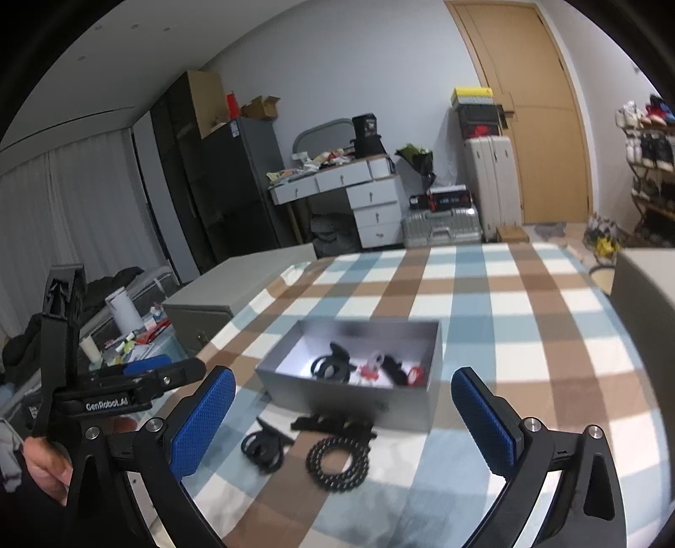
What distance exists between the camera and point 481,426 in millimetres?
76

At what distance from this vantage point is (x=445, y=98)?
1507 millimetres

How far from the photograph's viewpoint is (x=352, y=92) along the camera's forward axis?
5.578 ft

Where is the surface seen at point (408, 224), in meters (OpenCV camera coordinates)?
(0.376, -0.404, 1.469)

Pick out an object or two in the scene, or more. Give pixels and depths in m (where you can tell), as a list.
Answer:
- black spiral hair tie (338, 464)
- grey open box (338, 403): 0.230 m
- long black clip (333, 423): 0.238 m

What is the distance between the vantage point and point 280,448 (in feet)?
0.683

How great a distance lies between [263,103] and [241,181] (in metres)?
0.794

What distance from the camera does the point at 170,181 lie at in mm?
2228

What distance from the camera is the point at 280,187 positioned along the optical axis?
1.875 metres

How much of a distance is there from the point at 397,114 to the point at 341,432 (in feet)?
7.212

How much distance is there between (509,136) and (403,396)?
2241 mm

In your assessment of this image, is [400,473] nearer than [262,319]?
Yes

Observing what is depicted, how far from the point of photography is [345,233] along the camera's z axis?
2067mm

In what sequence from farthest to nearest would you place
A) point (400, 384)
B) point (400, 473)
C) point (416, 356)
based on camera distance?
point (416, 356) > point (400, 384) > point (400, 473)

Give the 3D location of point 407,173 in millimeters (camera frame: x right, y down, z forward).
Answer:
(496, -945, 1873)

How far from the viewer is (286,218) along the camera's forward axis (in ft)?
7.058

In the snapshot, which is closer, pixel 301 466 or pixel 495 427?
pixel 495 427

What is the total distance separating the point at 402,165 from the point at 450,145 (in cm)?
43.6
